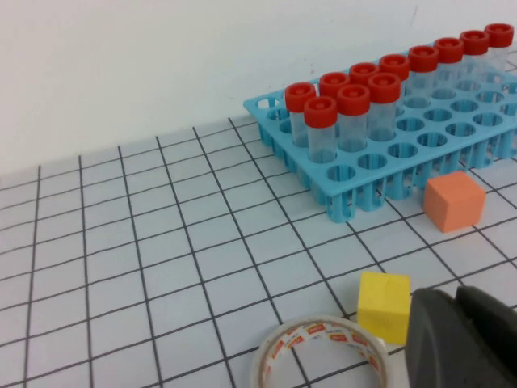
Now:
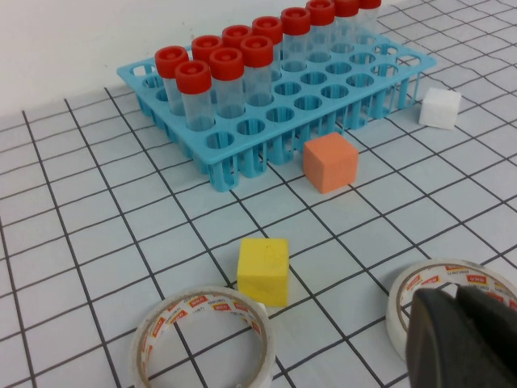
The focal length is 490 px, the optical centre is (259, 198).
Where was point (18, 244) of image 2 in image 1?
[151, 257]
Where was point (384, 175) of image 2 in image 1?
[511, 218]
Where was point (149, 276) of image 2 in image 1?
[268, 298]
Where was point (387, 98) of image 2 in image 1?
[515, 138]
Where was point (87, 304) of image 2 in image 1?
[211, 319]
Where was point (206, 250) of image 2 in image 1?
[322, 280]
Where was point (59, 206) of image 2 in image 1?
[187, 225]
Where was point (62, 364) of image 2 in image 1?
[187, 374]
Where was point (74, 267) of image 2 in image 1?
[200, 283]
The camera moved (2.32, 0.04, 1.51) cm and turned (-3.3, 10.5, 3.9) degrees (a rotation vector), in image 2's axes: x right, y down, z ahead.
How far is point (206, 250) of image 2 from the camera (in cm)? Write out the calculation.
Same point in image 1: (322, 280)
Lens distortion: small
With the camera's turn undone = (322, 280) rotated by (3.3, -10.5, -3.9) degrees = (236, 249)
Disparity in x = 236 - 206 = 30 px
Pixels from centre = 236 - 259 = -23 px
Depth = (focal length · move right - pixels from centre · move ahead) / disparity = (490 · 2.32 - (-23) · 1.51) / 30 = (1136.8 - (-34.73)) / 30 = 1171.53 / 30 = 39.1 cm
